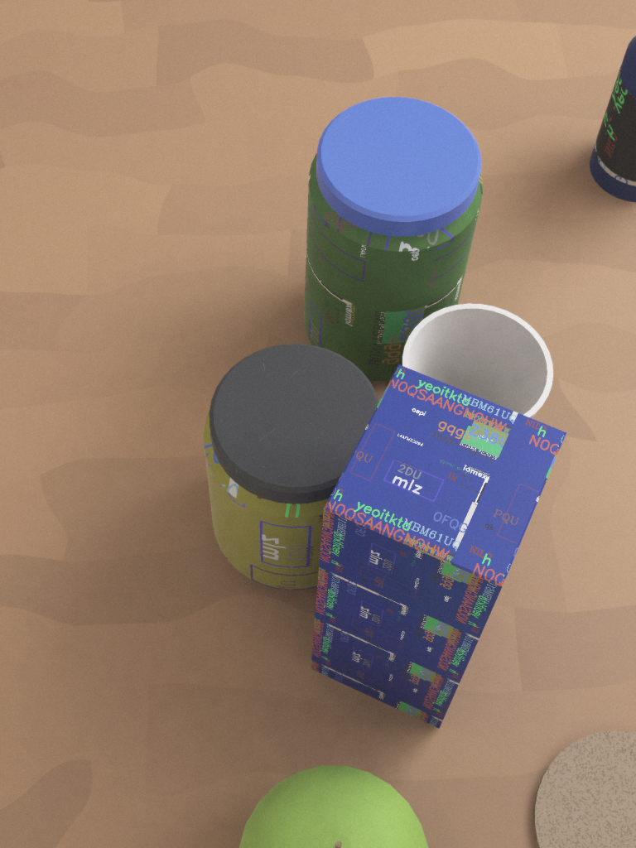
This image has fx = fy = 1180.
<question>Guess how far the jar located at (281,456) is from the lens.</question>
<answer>52.9 cm.</answer>
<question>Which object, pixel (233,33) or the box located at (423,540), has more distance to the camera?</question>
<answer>Pixel (233,33).</answer>
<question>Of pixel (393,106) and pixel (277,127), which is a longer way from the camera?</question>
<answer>Pixel (277,127).</answer>
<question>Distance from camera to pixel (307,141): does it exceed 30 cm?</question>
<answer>Yes.</answer>
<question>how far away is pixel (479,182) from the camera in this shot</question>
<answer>59.4 cm.</answer>
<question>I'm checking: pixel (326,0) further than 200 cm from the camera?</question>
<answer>No.</answer>
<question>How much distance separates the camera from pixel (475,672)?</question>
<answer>60.1 cm.</answer>
